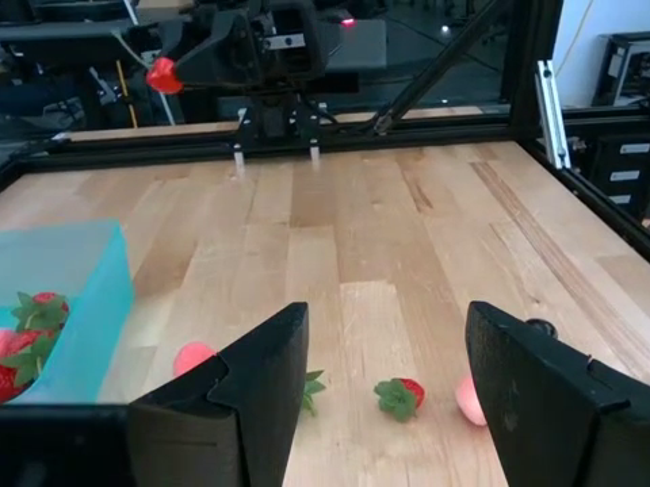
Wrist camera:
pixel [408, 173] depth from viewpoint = 56.7cm
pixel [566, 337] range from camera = 31.1cm
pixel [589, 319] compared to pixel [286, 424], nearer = Pixel [286, 424]
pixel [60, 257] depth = 38.2cm
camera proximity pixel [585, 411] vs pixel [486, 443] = Pixel [585, 411]
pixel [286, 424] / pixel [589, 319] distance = 31.9cm
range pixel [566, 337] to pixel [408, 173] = 31.0cm
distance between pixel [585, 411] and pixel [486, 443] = 21.9cm
